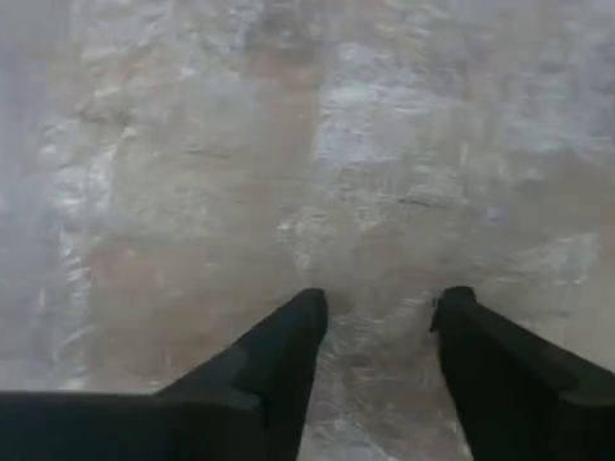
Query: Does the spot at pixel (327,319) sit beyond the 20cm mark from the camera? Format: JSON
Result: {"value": false}
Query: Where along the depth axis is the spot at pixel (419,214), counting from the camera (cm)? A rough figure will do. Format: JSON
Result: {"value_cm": 10}
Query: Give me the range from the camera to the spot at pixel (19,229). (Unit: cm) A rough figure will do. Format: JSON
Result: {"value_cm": 11}
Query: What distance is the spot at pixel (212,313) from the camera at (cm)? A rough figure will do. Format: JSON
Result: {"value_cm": 11}
